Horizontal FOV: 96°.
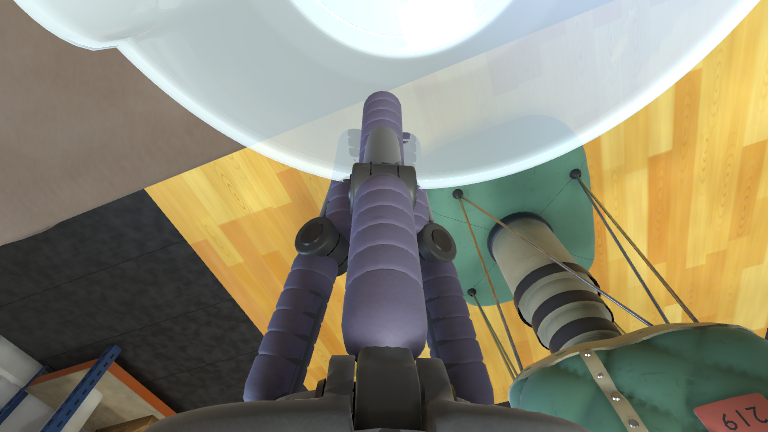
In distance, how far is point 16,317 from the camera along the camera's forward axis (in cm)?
134.2

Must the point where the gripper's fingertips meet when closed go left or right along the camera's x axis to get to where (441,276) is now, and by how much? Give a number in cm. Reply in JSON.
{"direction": "right", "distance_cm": 1.8}

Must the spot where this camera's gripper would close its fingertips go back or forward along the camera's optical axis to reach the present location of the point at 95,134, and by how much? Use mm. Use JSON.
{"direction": "forward", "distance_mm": 140}

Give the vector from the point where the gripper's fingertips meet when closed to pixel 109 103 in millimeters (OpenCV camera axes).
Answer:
(-203, -59, 129)

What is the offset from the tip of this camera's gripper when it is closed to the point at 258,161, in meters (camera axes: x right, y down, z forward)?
(-0.375, -0.139, 0.910)

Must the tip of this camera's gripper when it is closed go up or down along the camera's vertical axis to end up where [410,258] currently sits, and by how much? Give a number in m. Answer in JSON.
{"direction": "down", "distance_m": 0.032}

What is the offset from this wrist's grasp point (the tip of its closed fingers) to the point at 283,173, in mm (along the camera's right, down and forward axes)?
(-306, -105, 931)

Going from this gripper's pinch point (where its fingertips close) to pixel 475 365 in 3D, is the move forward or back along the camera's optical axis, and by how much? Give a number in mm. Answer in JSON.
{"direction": "back", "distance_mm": 40}

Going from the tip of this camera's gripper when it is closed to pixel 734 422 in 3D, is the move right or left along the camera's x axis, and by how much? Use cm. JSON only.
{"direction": "right", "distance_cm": 35.3}

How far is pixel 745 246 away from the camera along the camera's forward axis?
123.5 cm

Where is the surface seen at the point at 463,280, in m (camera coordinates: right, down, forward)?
(0.237, 0.192, 1.031)

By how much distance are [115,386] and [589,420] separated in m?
1.731

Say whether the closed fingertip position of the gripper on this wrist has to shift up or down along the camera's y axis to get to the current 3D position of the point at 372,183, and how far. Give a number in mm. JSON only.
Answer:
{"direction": "down", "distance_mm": 17}

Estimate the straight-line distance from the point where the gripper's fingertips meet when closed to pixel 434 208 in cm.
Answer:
79.8

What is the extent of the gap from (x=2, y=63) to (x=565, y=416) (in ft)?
2.037

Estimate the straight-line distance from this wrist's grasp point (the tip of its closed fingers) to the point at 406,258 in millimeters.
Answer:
76

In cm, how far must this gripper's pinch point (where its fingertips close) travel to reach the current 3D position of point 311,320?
6.6

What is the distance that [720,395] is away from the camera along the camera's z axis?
1.221ft

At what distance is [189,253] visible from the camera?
1.205 meters

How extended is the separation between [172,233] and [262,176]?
0.395 m
